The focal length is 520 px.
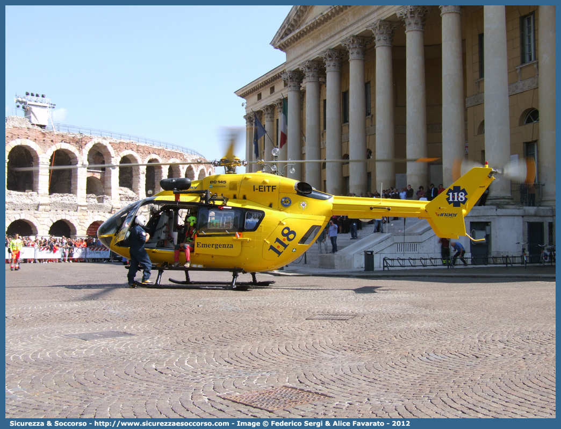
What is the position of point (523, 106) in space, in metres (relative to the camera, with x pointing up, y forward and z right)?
(5.42, 26.11, 12.15)

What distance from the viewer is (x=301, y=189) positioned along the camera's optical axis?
14164 mm

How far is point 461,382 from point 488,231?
2000 cm

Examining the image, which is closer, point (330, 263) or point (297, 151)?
point (330, 263)

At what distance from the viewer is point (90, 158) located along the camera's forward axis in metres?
59.6

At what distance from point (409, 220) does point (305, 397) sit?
22588 millimetres

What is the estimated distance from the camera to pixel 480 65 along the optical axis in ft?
93.9

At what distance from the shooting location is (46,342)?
6.56m

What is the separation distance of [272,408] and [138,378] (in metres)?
1.56

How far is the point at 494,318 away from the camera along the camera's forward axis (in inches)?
340

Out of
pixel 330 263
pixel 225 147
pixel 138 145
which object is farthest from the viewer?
pixel 138 145

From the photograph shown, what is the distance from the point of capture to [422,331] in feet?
24.7

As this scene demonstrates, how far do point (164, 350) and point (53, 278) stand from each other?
1351 cm

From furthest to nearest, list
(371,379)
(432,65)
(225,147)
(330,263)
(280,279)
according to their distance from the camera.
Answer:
(432,65)
(330,263)
(280,279)
(225,147)
(371,379)

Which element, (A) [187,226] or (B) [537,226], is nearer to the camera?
(A) [187,226]

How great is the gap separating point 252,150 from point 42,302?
4177 cm

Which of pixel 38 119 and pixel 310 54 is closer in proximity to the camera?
pixel 310 54

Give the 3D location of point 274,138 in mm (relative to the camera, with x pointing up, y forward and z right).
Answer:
(7264, 50156, -595)

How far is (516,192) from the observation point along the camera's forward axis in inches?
985

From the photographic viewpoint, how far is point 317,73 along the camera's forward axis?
37875mm

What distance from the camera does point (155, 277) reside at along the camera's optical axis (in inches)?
725

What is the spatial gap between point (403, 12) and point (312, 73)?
10559 millimetres

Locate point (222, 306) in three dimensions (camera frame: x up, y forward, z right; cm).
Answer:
(-177, 1004, -111)
